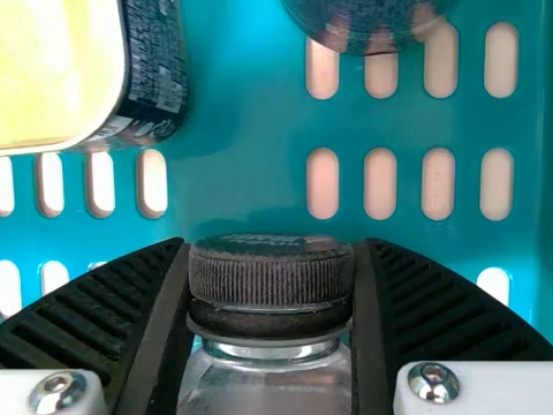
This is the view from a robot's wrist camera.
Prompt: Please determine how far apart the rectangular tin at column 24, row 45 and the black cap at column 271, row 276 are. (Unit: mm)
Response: 71 mm

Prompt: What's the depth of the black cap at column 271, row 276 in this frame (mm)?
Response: 97 mm

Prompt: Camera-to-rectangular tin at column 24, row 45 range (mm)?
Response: 98 mm

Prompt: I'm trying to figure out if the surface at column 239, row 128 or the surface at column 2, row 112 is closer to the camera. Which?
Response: The surface at column 2, row 112

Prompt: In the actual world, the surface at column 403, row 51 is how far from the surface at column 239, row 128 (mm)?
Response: 56 mm

